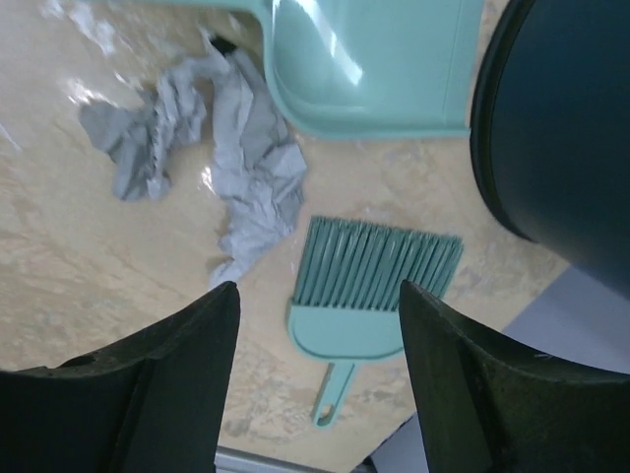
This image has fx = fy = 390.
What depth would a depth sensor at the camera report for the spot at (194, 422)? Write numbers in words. four inches
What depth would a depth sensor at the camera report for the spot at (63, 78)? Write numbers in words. seven inches
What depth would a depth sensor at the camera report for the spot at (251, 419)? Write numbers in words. thirteen inches
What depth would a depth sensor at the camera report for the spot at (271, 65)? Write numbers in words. seven inches
